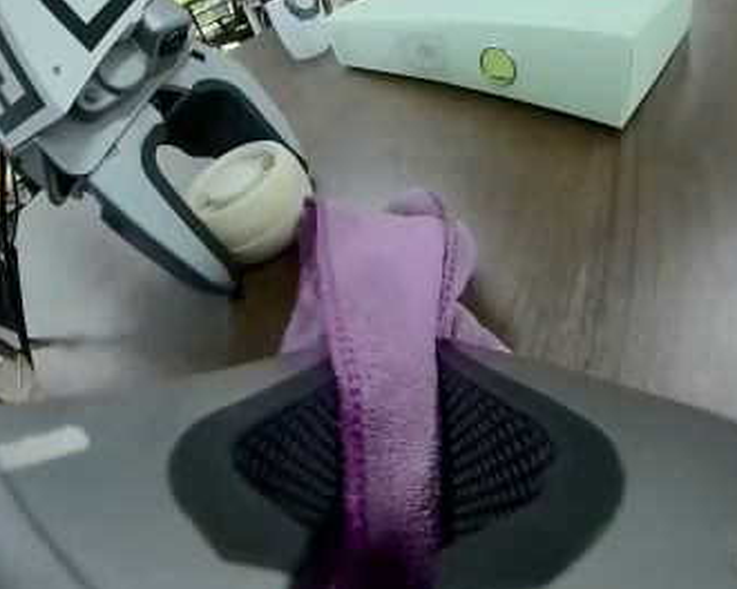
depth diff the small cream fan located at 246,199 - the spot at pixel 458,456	6 cm.
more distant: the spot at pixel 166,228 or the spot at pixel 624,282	The spot at pixel 166,228.
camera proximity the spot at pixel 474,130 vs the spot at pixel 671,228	The spot at pixel 671,228.
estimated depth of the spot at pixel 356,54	29 cm.
